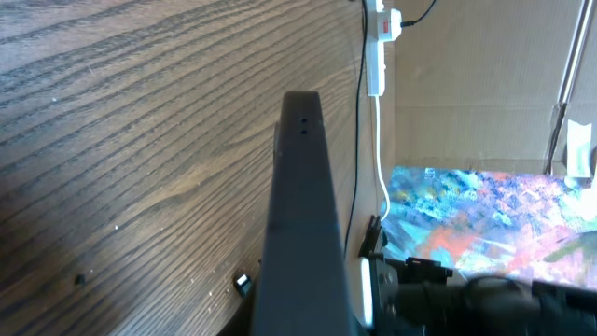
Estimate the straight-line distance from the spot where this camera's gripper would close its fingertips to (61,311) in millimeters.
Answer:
98

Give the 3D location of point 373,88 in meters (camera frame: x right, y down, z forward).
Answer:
(0.144, -0.156, 0.587)

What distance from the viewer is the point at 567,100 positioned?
79.8cm

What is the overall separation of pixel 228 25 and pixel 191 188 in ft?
0.358

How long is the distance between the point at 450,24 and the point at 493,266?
0.877 m

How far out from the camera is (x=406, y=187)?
3.659 ft

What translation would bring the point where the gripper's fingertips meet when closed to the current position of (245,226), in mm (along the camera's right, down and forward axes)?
(-40, 11, 138)

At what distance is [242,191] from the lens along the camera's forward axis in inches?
8.91

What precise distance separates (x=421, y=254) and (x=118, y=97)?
4.259 ft

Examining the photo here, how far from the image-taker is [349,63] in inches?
18.42

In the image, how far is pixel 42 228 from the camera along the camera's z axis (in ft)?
0.362

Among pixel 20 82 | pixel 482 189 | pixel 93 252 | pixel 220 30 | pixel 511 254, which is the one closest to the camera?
pixel 20 82

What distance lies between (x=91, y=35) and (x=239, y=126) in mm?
107

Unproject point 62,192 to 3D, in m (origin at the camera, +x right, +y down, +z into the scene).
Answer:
(-0.091, 0.009, 0.116)

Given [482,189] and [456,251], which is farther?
[456,251]

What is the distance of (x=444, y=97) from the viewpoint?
914mm

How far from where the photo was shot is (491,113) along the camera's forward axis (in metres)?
0.883

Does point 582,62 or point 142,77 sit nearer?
point 142,77

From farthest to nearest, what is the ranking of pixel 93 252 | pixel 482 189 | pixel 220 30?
pixel 482 189 → pixel 220 30 → pixel 93 252

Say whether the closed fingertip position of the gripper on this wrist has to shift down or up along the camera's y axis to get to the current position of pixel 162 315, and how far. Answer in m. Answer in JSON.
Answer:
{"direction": "down", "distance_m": 0.046}

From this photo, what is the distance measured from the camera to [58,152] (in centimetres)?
11.3

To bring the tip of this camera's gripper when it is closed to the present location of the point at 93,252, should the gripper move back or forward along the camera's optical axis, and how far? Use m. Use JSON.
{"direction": "forward", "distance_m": 0.033}

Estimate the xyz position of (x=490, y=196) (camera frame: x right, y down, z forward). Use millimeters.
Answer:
(636, 93, 1003)

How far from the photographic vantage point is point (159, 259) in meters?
0.160

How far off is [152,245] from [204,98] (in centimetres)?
8.9

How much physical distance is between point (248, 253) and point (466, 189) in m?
0.992

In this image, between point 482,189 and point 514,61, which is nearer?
point 514,61
